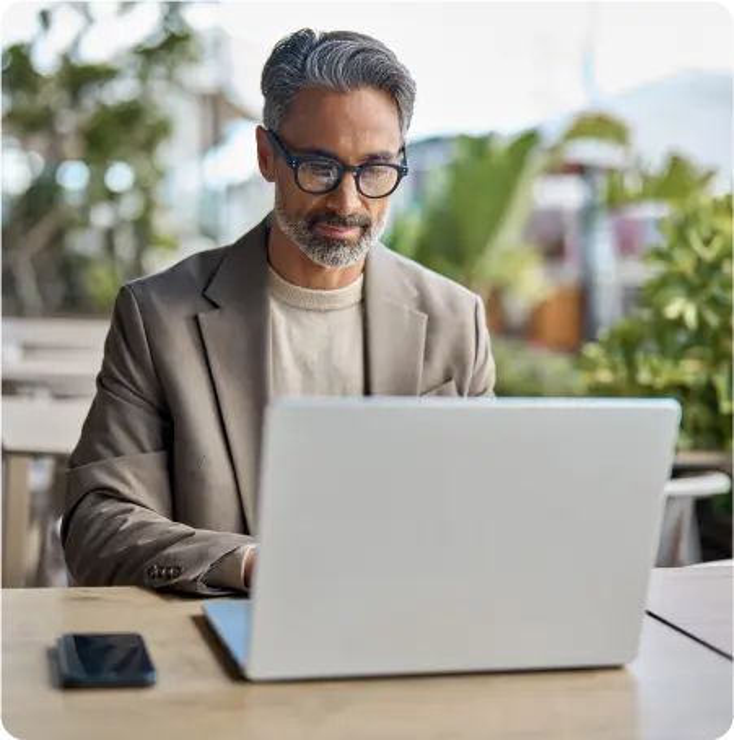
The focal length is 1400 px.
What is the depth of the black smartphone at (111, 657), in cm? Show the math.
Edge pixels: (55, 660), (151, 660)
Real span parallel to the image plane ≈ 9.3 cm
Span in pixels = 151 - 55 = 96 px
Depth = focal length × real span / span in pixels = 1400 × 9.3 / 96 = 135.6 cm
